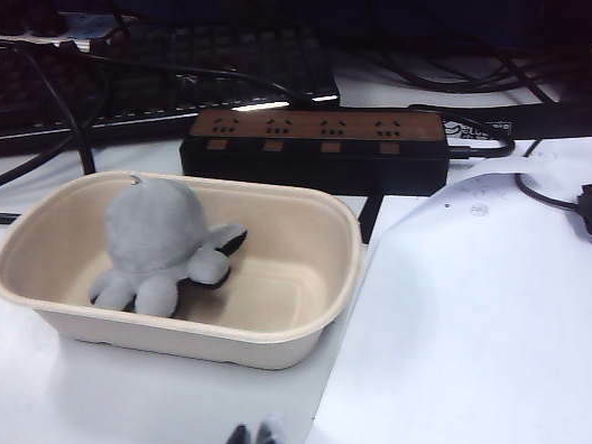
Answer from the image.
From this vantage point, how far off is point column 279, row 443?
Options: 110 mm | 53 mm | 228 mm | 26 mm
228 mm

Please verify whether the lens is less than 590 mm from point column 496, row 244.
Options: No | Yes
Yes

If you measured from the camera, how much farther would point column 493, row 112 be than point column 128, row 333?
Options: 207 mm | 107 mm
207 mm

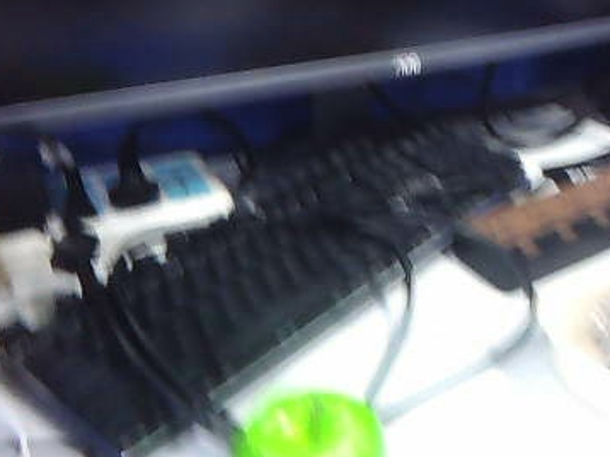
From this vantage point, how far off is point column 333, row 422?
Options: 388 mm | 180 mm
388 mm

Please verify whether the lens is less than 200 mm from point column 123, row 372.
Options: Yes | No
No

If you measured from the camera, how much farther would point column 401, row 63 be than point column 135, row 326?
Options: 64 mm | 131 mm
131 mm

